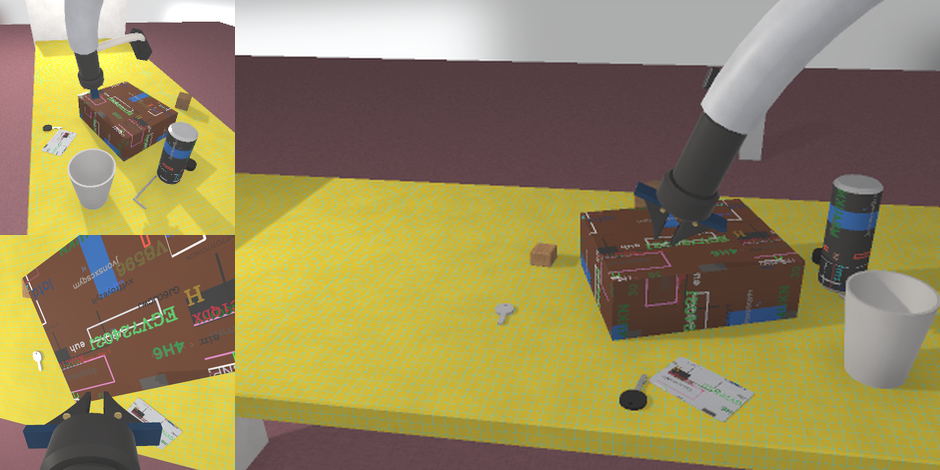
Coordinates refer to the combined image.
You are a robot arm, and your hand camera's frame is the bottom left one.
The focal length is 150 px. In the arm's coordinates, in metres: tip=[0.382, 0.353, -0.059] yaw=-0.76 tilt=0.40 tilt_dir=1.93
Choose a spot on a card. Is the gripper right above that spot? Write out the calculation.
Card: pixel (154, 416)
Spot straight below the gripper: (108, 382)
Offset right in the picture ≈ 0.054 m
Offset up in the picture ≈ -0.085 m
Picture right, in the arm's axes = (cos(yaw), sin(yaw)) = (cos(-0.76), sin(-0.76)) = (0.725, -0.689)
Picture up, in the arm's axes = (-sin(yaw), cos(yaw)) = (0.689, 0.725)
Move = offset right · picture right + offset up · picture up = 0.054 · (0.725, -0.689) + (-0.085) · (0.689, 0.725) = (-0.019, -0.099) m
New position = tip + move = (0.382, 0.353) + (-0.019, -0.099) = (0.363, 0.254) m
Length of the move = √((-0.019)² + (-0.099)²) = 0.101 m
Lined up (within 0.02 m)? 0.101 ≥ 0.02, so no
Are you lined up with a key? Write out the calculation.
Key: pixel (38, 358)
Spot straight below the gripper: (108, 382)
Offset right in the picture ≈ -0.175 m
Offset up in the picture ≈ -0.005 m (as if seen from straight overhead; perspective puts the point's pixel above the landing spot)
Picture right, in the arm's axes = (cos(yaw), sin(yaw)) = (cos(-0.76), sin(-0.76)) = (0.725, -0.689)
Picture up, in the arm's axes = (-sin(yaw), cos(yaw)) = (0.689, 0.725)
Move = offset right · picture right + offset up · picture up = -0.175 · (0.725, -0.689) + (-0.005) · (0.689, 0.725) = (-0.130, 0.117) m
New position = tip + move = (0.382, 0.353) + (-0.130, 0.117) = (0.252, 0.470) m
Length of the move = √((-0.130)² + 0.117²) = 0.175 m
Lined up (within 0.02 m)? 0.175 ≥ 0.02, so no
